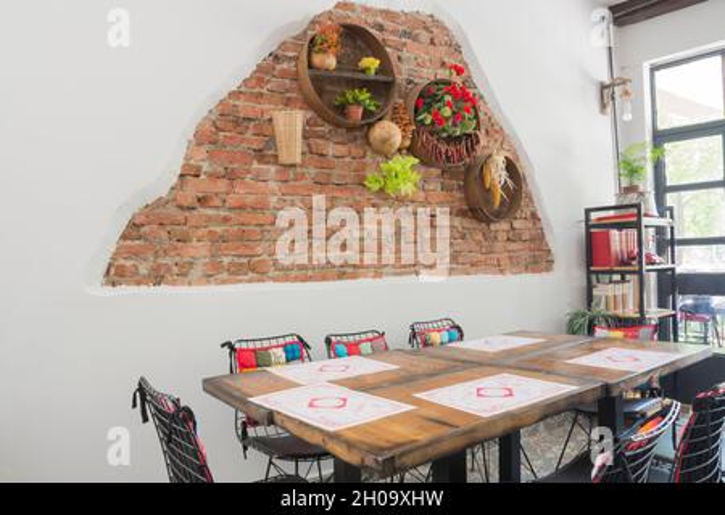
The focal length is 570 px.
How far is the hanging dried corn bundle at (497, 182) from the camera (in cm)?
362.1
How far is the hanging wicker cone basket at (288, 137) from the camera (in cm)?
277.9
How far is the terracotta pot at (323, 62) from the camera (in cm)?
287.7
